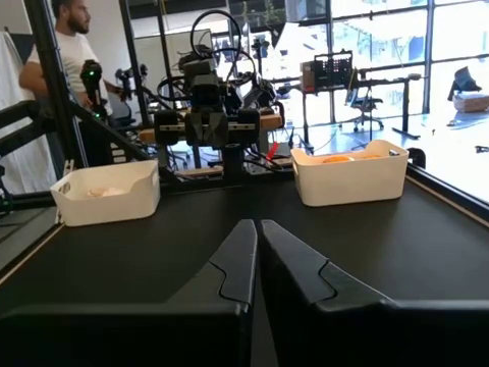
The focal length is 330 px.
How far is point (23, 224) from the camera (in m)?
3.110
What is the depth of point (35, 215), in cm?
331.4
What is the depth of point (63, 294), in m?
0.438
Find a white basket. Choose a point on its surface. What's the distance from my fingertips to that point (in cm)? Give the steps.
Where the fingertips would meet: pixel (265, 240), depth: about 10.9 cm
White basket: pixel (96, 176), depth: about 73.3 cm
Forward = object depth - fingertip depth = 73.3 - 10.9 = 62.4 cm
Right of the fingertips: about -31.3 cm
Down from the fingertips: about -3.4 cm
Total distance = sqrt(forward^2 + right^2 + down^2) = sqrt(62.4^2 + (-31.3)^2 + (-3.4)^2) = 69.9 cm
